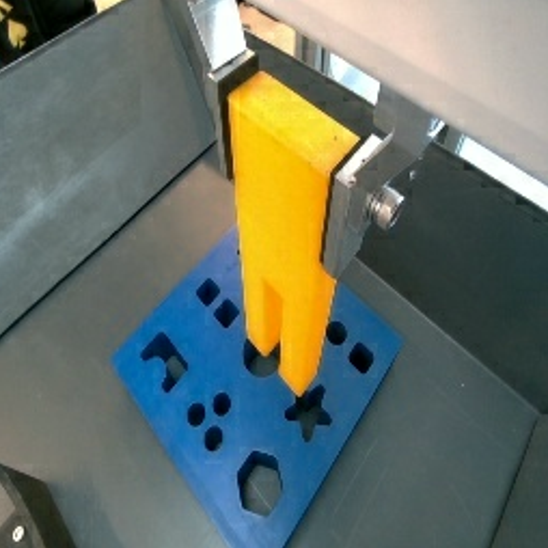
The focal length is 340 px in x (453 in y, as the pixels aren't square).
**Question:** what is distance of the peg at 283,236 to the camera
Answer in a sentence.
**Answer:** Measured from the camera, the peg at 283,236 is 145 millimeters away.

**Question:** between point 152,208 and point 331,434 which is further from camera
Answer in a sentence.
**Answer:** Between point 331,434 and point 152,208, the one that lies farther from the camera is point 152,208.

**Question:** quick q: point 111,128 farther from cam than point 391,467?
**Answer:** yes

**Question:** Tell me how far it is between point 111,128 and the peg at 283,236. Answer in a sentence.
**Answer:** A string stretched from point 111,128 to the peg at 283,236 would measure 463 millimeters.

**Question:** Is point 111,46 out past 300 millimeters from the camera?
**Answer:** yes

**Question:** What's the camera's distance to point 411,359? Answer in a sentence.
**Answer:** Point 411,359 is at a depth of 402 millimeters.

